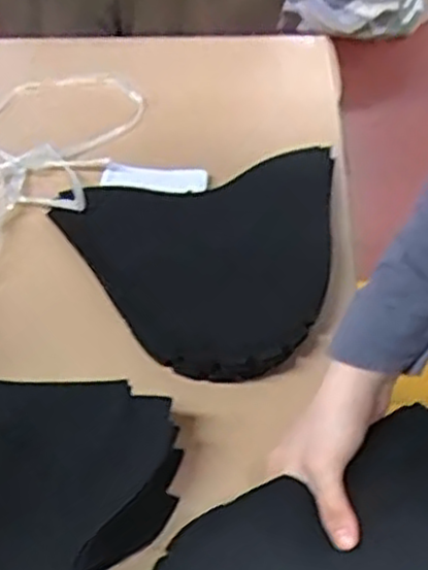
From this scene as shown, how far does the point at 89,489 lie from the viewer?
47.0 centimetres

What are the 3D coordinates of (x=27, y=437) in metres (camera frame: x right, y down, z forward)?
(-0.133, 0.108, 0.491)

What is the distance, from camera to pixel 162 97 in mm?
798

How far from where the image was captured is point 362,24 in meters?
2.034

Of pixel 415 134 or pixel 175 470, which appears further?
pixel 415 134

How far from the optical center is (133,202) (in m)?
0.687

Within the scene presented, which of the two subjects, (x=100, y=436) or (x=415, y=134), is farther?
(x=415, y=134)

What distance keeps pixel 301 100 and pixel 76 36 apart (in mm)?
261

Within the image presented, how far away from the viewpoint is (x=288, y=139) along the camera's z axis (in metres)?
0.753

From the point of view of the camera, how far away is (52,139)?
73.7cm

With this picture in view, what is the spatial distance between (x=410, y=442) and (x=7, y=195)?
0.421 m

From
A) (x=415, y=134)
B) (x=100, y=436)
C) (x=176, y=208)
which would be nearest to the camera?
(x=100, y=436)

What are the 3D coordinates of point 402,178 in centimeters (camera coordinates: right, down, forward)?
(51.4, -27.8, 223.5)

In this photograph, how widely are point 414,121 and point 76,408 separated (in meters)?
1.905

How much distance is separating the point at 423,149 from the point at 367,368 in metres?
1.851

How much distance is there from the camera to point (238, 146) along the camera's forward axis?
0.751 m

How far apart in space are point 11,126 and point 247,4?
28.9cm

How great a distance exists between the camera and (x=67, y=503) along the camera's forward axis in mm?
462

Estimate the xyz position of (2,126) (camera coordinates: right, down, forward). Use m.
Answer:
(-0.219, -0.161, 0.754)

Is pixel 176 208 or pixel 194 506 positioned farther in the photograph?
pixel 176 208

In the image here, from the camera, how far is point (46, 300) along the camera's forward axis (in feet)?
2.089

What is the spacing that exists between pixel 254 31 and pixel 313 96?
0.481 ft

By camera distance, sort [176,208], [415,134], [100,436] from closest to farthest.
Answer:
[100,436], [176,208], [415,134]
